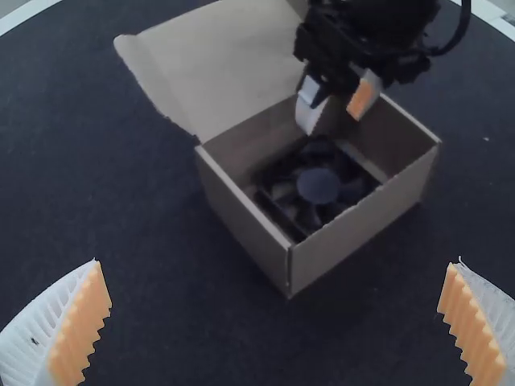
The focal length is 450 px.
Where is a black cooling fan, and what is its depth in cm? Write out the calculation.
Location: (315, 187)
Opposite edges: (269, 214), (350, 158)
Size in pixels = sqrt((350 - 269)**2 + (214 - 158)**2) = 98 px
True size ~ 9.7 cm
Depth = focal length * true size / size in pixels = 450 * 9.7 / 98 = 44.5 cm
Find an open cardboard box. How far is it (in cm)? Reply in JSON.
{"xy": [338, 242], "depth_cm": 35.7}
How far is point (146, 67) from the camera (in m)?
0.322
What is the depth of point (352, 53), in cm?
29.8
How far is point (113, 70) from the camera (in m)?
0.577
